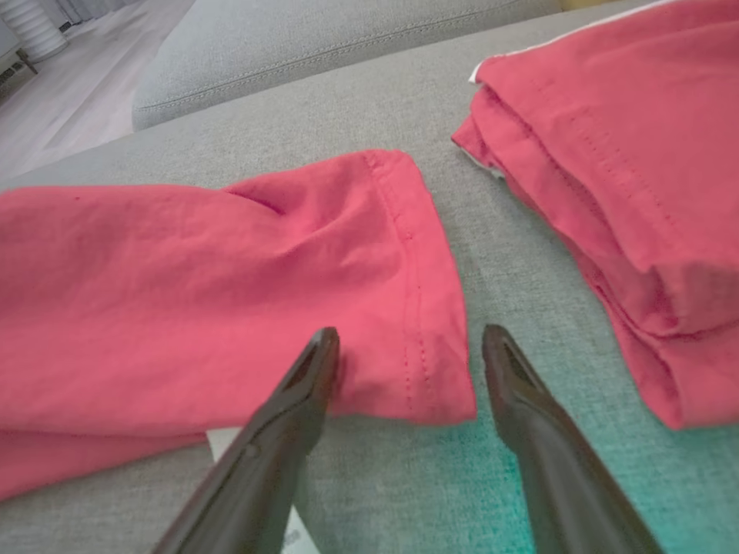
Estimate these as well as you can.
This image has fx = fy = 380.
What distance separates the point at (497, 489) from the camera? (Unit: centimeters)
9.1 cm.
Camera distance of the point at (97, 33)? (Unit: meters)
2.608 m.
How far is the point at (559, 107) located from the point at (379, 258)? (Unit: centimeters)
7.7 cm.
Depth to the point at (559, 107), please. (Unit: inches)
4.8 in.
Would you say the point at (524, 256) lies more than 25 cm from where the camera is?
No.
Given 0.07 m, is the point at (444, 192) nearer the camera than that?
No.
